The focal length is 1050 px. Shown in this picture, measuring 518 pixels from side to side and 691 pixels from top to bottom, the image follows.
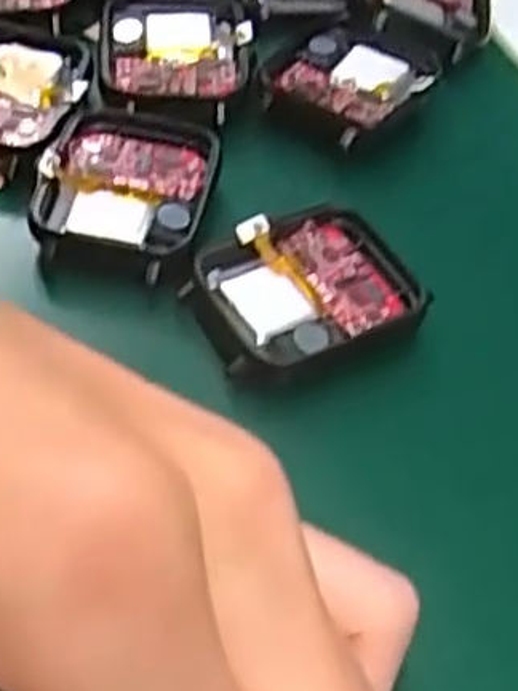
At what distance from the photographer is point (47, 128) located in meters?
0.24

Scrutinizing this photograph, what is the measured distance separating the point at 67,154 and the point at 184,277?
4.4 centimetres

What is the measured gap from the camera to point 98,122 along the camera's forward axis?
245 mm

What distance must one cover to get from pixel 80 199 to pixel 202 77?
0.05m

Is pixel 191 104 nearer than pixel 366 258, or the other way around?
pixel 366 258

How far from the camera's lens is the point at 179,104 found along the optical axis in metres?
0.25

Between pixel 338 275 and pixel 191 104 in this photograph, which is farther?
pixel 191 104

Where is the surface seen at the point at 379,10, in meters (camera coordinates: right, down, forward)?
(0.032, -0.088, 0.279)

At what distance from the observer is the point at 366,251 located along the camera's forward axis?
0.23m

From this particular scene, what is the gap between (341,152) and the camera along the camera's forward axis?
25.3cm

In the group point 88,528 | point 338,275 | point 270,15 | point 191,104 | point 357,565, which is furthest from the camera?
point 270,15

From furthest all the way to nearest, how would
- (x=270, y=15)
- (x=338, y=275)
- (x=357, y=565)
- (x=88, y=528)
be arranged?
1. (x=270, y=15)
2. (x=338, y=275)
3. (x=357, y=565)
4. (x=88, y=528)

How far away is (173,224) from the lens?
22.8cm

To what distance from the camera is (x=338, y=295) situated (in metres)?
0.22

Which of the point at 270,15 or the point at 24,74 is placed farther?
the point at 270,15

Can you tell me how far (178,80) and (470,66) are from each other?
7.9cm

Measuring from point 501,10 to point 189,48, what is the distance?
92 millimetres

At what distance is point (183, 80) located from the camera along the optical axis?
0.857ft

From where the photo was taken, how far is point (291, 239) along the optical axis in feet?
0.76

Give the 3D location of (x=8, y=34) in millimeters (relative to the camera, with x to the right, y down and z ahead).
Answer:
(-62, -77, 261)

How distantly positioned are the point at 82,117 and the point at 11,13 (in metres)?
0.04

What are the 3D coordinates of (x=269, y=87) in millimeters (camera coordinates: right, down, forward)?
(2, -63, 260)
